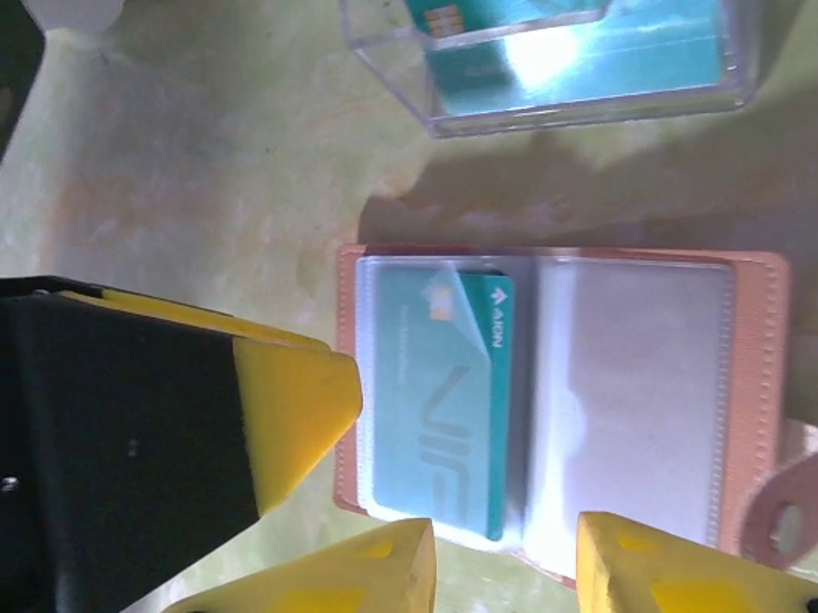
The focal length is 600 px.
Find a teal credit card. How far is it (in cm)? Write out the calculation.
Pixel: (444, 321)
Edge pixels: (435, 519), (445, 268)
Span in pixels = √((445 - 435)² + (519 - 268)²) = 251 px
Actual span ≈ 8.6 cm
Depth = focal length · actual span / span in pixels = 600 · 8.6 / 251 = 20.6 cm
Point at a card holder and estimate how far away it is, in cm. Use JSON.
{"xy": [648, 363], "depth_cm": 16.5}
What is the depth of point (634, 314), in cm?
16.6
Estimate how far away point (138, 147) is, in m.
0.298
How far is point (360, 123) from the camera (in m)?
0.227
